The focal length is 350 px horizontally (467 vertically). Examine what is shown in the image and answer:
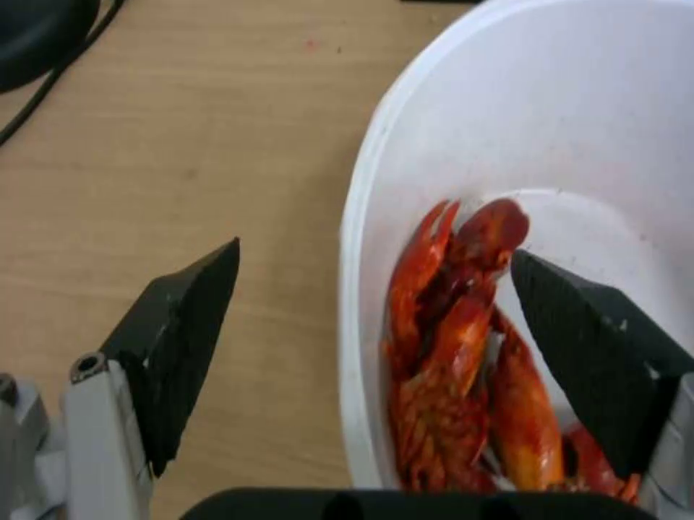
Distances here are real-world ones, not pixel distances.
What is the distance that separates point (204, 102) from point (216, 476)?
21.3 cm

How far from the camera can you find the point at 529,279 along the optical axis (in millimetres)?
117

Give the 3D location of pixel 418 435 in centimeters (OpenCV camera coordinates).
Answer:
(2.9, 5.4, 14.3)

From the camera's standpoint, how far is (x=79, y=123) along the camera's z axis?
11.05 inches

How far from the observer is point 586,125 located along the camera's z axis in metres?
0.190

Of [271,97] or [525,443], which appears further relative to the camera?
[271,97]

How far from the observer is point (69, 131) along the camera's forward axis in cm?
27.8

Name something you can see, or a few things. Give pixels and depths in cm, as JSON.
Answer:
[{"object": "red shells", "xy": [463, 346], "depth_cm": 15.2}]

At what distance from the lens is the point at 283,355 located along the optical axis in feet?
0.674

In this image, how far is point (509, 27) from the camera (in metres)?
0.168

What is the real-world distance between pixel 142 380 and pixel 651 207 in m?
0.244

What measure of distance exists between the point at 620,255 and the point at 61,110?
0.412m

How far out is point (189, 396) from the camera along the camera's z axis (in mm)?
95

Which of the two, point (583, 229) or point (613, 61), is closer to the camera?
point (613, 61)

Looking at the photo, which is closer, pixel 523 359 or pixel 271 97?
pixel 523 359

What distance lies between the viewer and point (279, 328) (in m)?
0.212

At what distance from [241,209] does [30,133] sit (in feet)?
0.626

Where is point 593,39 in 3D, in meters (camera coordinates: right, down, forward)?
(0.119, -0.080, 0.169)
